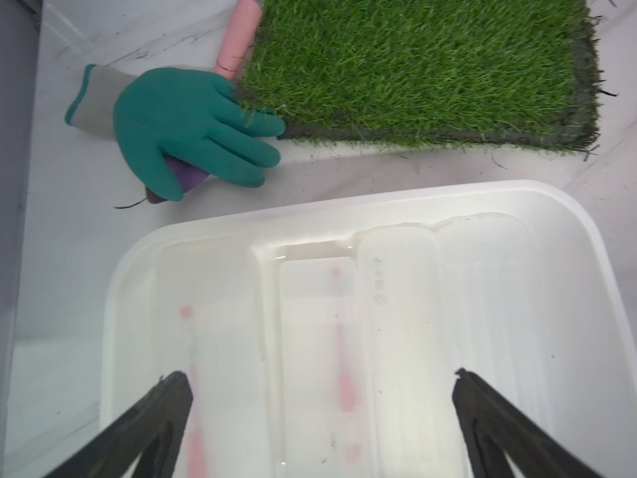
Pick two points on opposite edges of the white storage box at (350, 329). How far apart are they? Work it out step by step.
Real size ≈ 35.5 cm
Endpoints: (105, 329), (629, 329)
Size in the image = 629 − 105 = 524 px
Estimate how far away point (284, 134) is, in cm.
27.5
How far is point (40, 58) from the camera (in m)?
0.30
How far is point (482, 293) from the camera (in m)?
0.23
